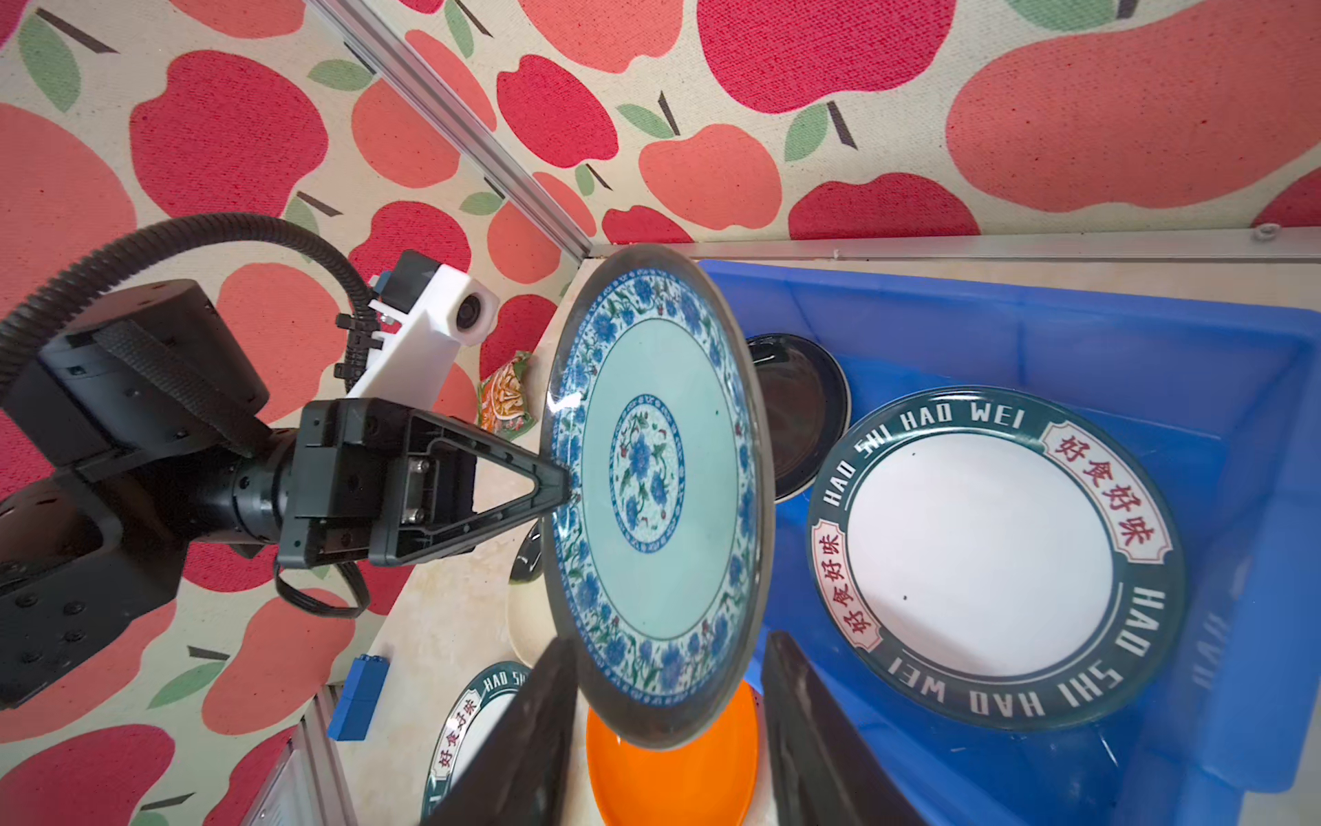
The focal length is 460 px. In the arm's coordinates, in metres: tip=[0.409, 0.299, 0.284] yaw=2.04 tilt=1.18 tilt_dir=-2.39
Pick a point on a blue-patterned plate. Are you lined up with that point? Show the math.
Blue-patterned plate: at (658, 493)
Going straight down, the gripper lands at: (733, 676)
Offset right in the picture ≈ -0.028 m
Offset up in the picture ≈ 0.057 m
Picture right, in the arm's axes = (cos(yaw), sin(yaw)) = (cos(2.04), sin(2.04)) = (-0.452, 0.892)
Picture up, in the arm's axes = (-sin(yaw), cos(yaw)) = (-0.892, -0.452)
Move = offset right × picture right + offset up × picture up = -0.028 × (-0.452, 0.892) + 0.057 × (-0.892, -0.452) = (-0.038, -0.051) m
Target = tip + move = (0.409, 0.299) + (-0.038, -0.051) = (0.371, 0.248) m
Length of the move = √((-0.038)² + (-0.051)²) = 0.064 m
Lined up (within 0.02 m)? 0.064 ≥ 0.02, so no
